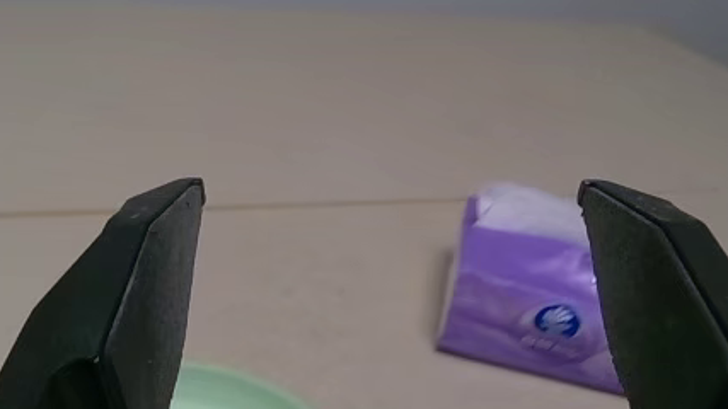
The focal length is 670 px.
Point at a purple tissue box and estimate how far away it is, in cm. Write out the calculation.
Position in the image: (534, 305)
Edge pixels: (525, 371), (568, 197)
Size in the image = √((568 - 525)² + (371 - 197)²) = 179 px
Physical size ≈ 10.5 cm
Distance = focal length · physical size / size in the image = 670 · 10.5 / 179 = 39.3 cm
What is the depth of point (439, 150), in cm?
64.7
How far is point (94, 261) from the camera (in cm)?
9.4
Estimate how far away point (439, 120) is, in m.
0.71
